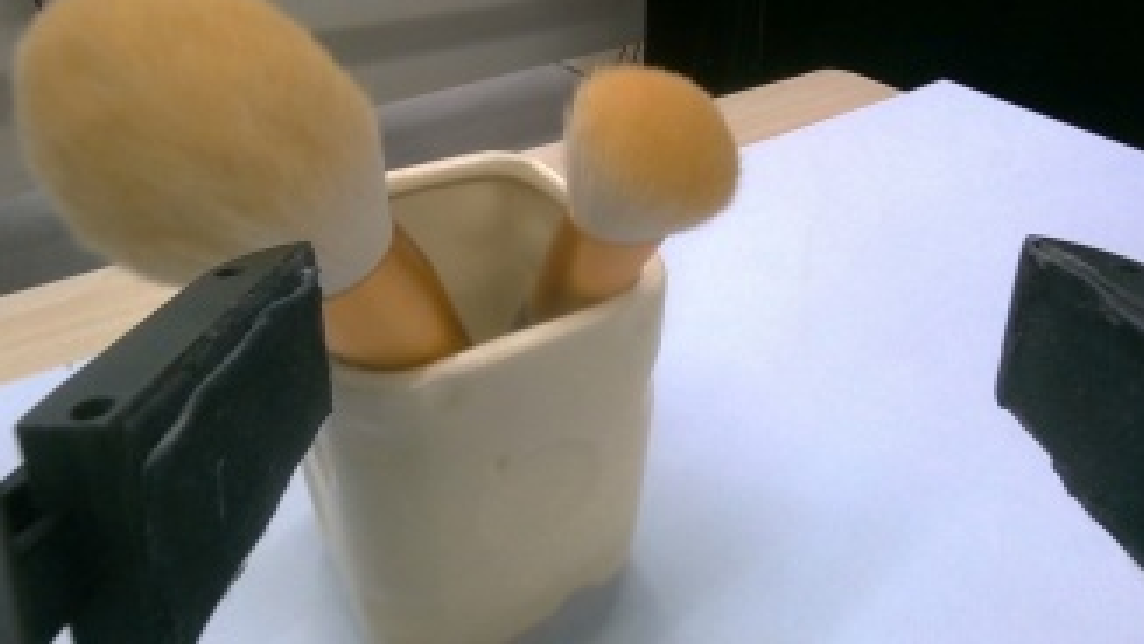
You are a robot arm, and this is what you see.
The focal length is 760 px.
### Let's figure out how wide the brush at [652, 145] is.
about 2.6 cm

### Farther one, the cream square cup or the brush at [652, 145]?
the cream square cup

